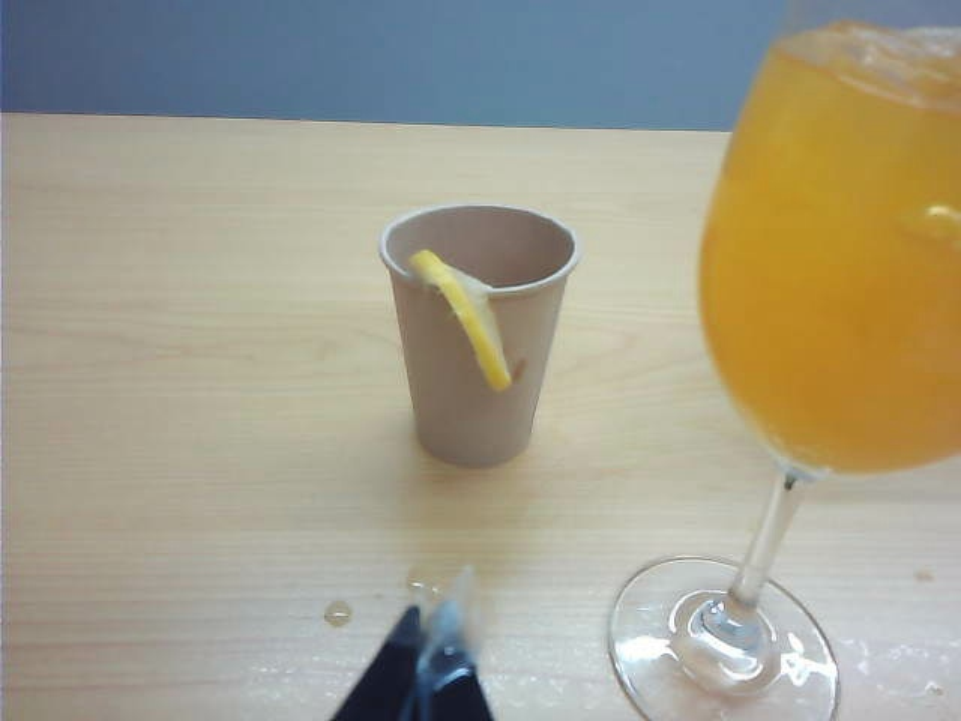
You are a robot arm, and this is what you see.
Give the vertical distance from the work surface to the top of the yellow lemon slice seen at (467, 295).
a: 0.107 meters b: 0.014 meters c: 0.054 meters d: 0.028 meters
a

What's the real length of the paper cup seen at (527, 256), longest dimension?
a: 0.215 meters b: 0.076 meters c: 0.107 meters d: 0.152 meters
c

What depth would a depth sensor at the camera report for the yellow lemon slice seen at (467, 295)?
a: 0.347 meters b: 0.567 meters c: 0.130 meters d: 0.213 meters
d

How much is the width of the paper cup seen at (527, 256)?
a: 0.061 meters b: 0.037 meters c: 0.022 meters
a

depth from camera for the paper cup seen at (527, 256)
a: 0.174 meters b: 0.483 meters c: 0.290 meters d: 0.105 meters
c

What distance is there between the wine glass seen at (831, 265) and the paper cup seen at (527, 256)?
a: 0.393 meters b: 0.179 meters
b

